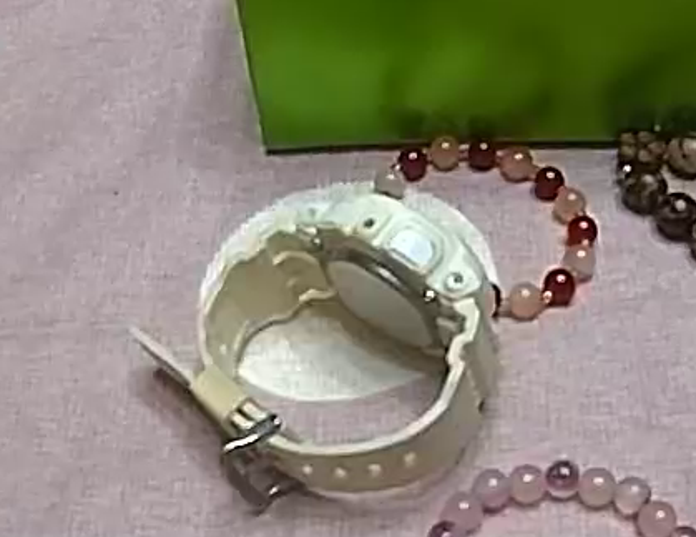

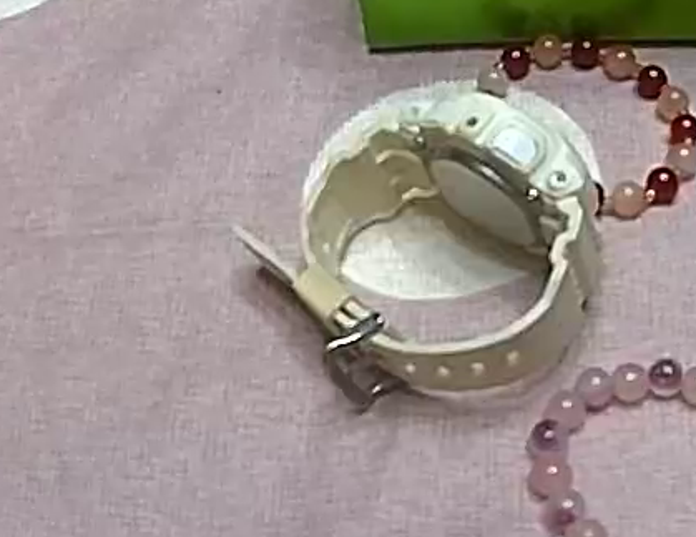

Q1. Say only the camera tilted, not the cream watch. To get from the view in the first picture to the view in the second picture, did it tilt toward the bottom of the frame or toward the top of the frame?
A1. toward the bottom of the frame

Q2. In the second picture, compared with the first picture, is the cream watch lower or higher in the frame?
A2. higher

